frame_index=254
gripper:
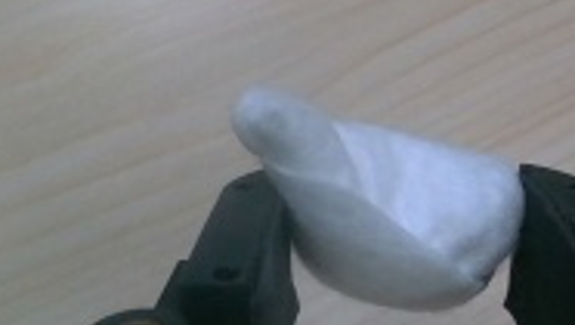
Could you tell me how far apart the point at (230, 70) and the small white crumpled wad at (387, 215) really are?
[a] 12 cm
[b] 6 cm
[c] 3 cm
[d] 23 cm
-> [a] 12 cm
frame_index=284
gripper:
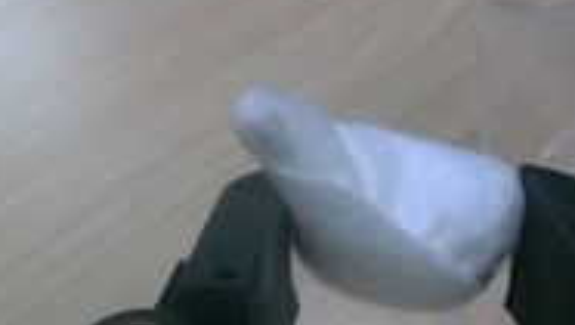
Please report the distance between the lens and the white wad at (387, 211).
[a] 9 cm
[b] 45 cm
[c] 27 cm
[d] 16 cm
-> [a] 9 cm
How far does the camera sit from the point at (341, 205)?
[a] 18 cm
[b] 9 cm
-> [b] 9 cm
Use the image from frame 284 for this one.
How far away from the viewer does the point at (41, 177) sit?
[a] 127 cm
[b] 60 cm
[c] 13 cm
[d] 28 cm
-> [d] 28 cm
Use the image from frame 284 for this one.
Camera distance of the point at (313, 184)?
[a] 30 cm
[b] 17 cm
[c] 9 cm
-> [c] 9 cm
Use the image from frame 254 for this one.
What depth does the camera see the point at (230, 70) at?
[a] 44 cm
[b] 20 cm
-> [b] 20 cm
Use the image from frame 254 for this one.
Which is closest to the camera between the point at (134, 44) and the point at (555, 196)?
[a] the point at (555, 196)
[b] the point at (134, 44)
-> [a] the point at (555, 196)
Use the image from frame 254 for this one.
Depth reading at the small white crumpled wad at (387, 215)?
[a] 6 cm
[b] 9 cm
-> [b] 9 cm
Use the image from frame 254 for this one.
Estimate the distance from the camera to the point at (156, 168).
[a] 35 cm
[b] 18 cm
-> [b] 18 cm
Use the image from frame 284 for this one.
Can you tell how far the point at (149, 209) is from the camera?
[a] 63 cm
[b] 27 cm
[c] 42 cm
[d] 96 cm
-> [b] 27 cm
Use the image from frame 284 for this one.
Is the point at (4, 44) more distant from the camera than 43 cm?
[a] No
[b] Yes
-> [a] No
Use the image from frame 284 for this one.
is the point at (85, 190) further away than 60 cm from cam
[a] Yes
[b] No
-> [b] No
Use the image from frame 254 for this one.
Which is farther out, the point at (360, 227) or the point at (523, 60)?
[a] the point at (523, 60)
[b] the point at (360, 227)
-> [a] the point at (523, 60)
